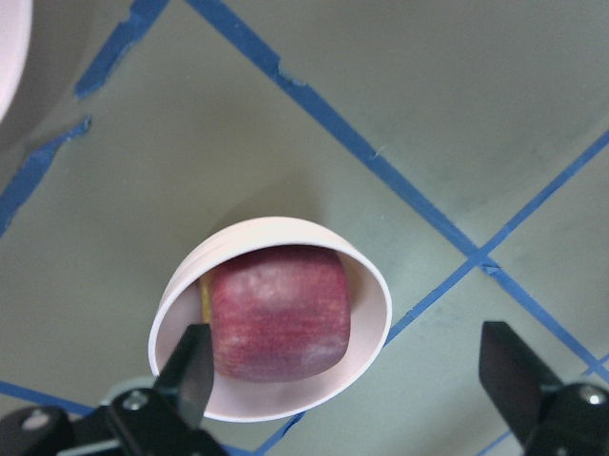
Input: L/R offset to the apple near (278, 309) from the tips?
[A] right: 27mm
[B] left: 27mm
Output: [B]
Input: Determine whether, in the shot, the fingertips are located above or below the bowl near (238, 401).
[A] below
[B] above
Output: [B]
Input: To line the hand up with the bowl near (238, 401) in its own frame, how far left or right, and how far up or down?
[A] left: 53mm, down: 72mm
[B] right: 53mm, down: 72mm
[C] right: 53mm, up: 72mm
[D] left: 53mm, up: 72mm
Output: [A]
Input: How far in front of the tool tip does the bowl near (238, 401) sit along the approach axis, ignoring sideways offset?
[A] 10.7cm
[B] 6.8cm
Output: [B]
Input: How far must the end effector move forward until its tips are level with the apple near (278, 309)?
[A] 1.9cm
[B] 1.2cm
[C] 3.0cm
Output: [C]
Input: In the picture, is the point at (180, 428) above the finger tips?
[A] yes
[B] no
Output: [B]
